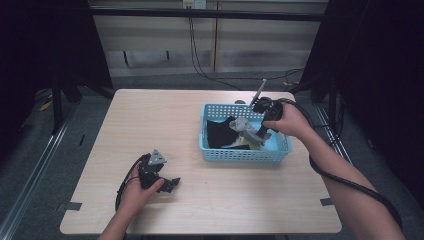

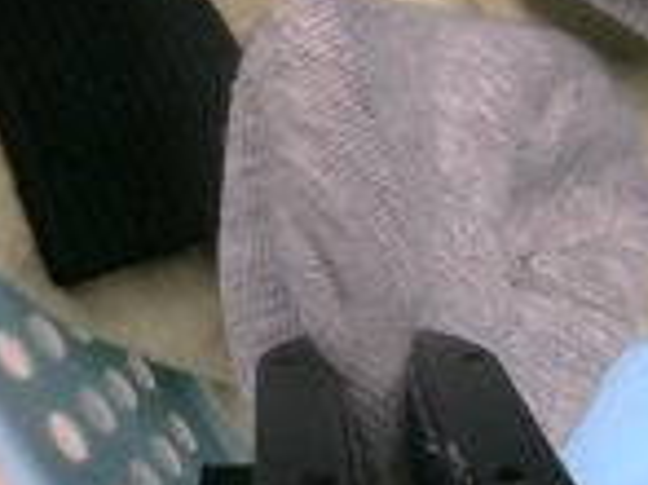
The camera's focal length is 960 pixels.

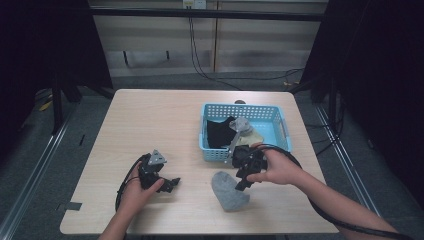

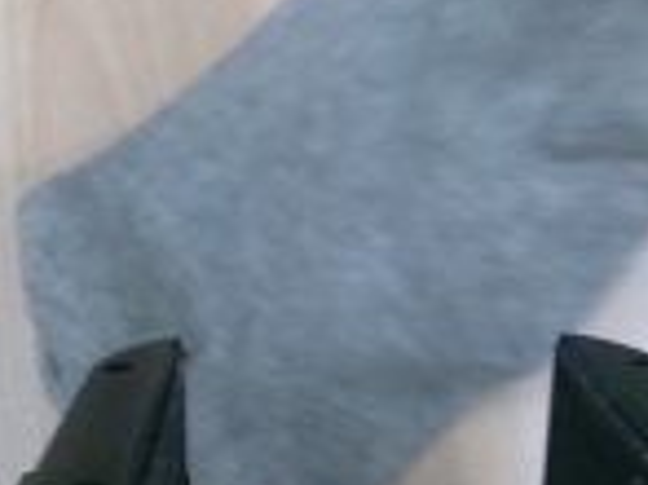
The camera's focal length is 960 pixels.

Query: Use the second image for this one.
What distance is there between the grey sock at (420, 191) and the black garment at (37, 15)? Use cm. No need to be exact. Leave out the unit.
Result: 8
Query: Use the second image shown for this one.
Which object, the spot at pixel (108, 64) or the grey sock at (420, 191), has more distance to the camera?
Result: spot at pixel (108, 64)
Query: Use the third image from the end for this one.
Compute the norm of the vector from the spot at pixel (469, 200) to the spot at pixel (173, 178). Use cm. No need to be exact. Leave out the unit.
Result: 5
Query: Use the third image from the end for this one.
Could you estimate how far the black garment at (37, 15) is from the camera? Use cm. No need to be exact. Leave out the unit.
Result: 17
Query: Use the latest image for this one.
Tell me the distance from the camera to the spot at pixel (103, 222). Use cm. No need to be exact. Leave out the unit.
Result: 17
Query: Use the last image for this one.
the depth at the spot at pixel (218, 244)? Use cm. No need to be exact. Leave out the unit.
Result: 17
